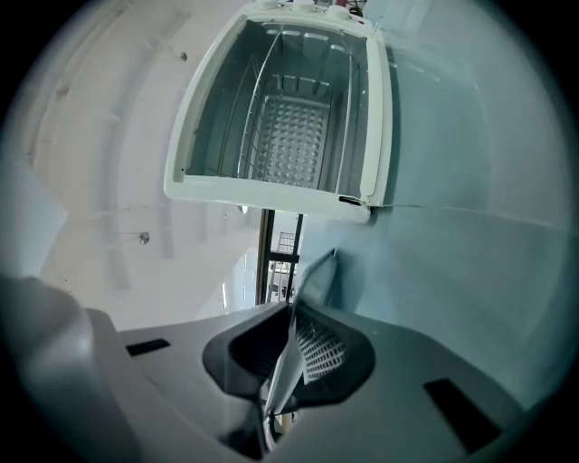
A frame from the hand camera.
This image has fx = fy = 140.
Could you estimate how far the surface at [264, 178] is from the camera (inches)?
14.3 in.
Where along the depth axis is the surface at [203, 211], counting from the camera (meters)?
3.859 m.
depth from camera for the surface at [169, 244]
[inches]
109.9 in.
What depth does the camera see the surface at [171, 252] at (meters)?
2.870 m.
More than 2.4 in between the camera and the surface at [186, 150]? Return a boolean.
True
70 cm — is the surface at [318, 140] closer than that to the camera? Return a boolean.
True
